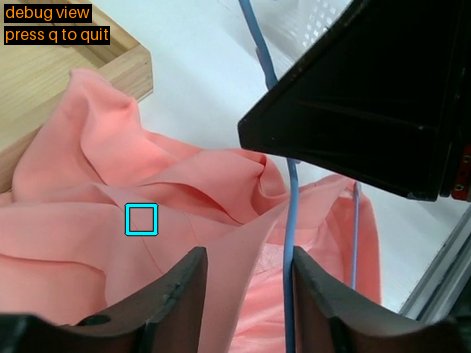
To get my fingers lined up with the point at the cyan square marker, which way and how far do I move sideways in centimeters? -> 7.9 to the left
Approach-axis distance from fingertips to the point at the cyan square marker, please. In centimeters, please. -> 7.9
